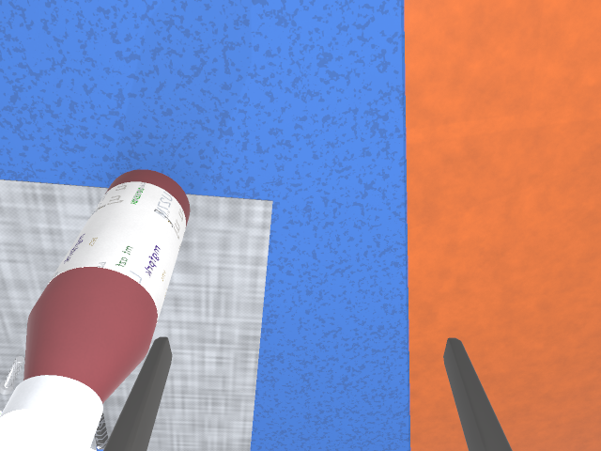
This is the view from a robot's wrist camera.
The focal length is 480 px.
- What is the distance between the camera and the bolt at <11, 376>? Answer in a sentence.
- As far as I can tell, the bolt at <11, 376> is 34.6 cm from the camera.
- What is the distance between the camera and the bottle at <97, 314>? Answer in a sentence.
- As far as I can tell, the bottle at <97, 314> is 18.0 cm from the camera.
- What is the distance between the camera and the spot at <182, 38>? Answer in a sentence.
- As far as I can tell, the spot at <182, 38> is 23.4 cm from the camera.
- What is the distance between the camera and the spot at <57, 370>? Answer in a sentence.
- As far as I can tell, the spot at <57, 370> is 16.4 cm from the camera.
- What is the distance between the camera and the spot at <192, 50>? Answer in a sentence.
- As far as I can tell, the spot at <192, 50> is 23.7 cm from the camera.
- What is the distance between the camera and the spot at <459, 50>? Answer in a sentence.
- As far as I can tell, the spot at <459, 50> is 103.2 cm from the camera.
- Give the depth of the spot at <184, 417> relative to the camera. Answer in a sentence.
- The range from the camera to the spot at <184, 417> is 39.0 cm.
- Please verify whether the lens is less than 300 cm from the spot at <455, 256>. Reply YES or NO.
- YES
